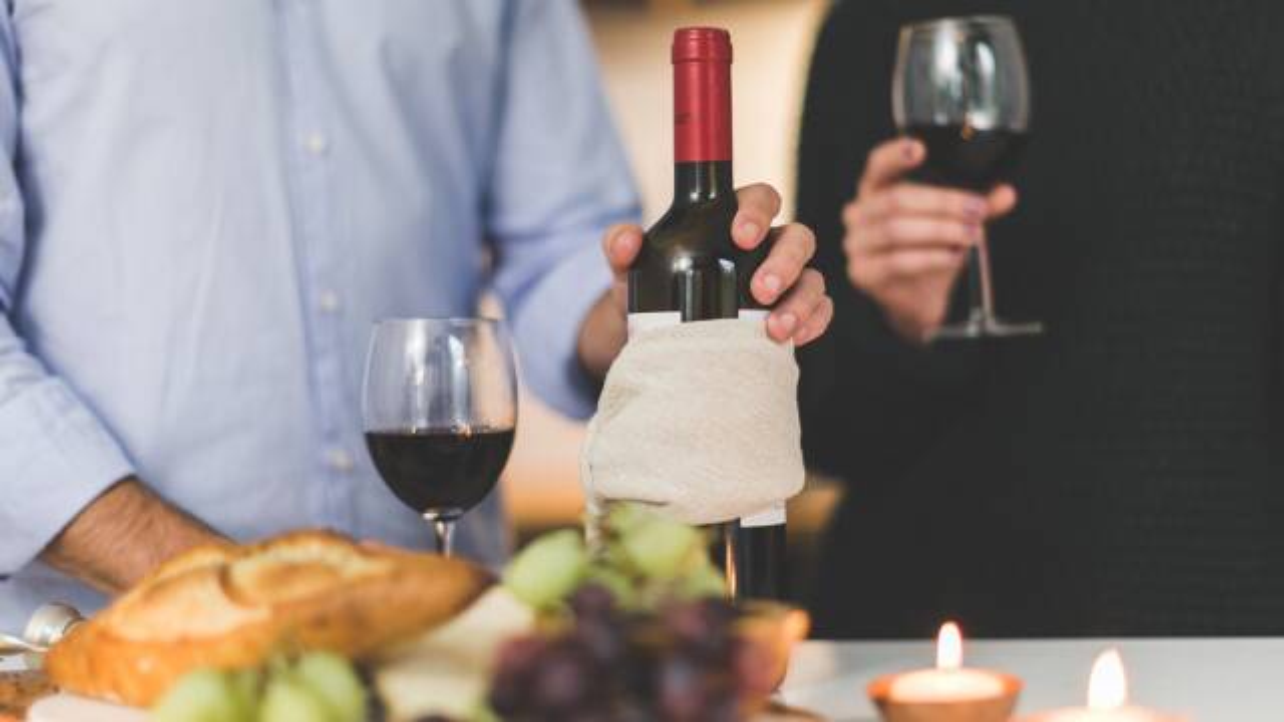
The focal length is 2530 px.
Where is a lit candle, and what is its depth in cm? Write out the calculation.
Position in the image: (947, 676)
Endpoints: (891, 682), (996, 674)
Size in the image = √((996 - 891)² + (682 - 674)²) = 105 px
Physical size ≈ 4.4 cm
Distance = focal length × physical size / size in the image = 2530 × 4.4 / 105 = 106.0 cm
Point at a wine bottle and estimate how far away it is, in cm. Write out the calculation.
Position in the image: (709, 265)
Endpoints: (681, 29), (745, 594)
Size in the image = √((745 - 681)² + (594 - 29)²) = 569 px
Physical size ≈ 28.5 cm
Distance = focal length × physical size / size in the image = 2530 × 28.5 / 569 = 126.7 cm
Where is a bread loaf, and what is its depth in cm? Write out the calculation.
Position in the image: (259, 612)
Endpoints: (47, 660), (480, 568)
Size in the image = √((480 - 47)² + (660 - 568)²) = 443 px
Physical size ≈ 17.7 cm
Distance = focal length × physical size / size in the image = 2530 × 17.7 / 443 = 101.1 cm
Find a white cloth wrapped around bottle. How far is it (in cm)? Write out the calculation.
Position in the image: (697, 424)
Endpoints: (580, 472), (797, 382)
Size in the image = √((797 - 580)² + (472 - 382)²) = 235 px
Physical size ≈ 11.0 cm
Distance = focal length × physical size / size in the image = 2530 × 11.0 / 235 = 118.4 cm
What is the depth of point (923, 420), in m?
1.882
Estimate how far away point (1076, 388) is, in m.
1.798
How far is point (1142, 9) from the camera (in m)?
1.802
